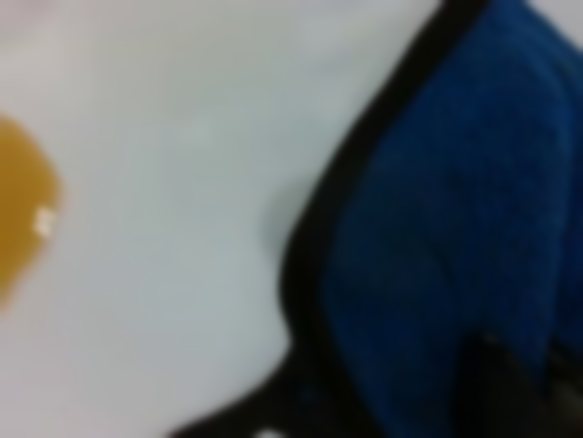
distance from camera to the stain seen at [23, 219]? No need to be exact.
0.13 meters.
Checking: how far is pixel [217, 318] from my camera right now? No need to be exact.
0.13 meters.
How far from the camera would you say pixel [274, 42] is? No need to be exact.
0.13 meters.
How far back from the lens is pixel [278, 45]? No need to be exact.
0.13 meters.
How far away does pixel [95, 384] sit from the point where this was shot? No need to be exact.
0.13 meters.
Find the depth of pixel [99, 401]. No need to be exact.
0.13 meters.
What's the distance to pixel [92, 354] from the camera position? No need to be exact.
0.13 meters.
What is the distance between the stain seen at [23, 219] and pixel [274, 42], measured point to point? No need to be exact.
0.07 meters.
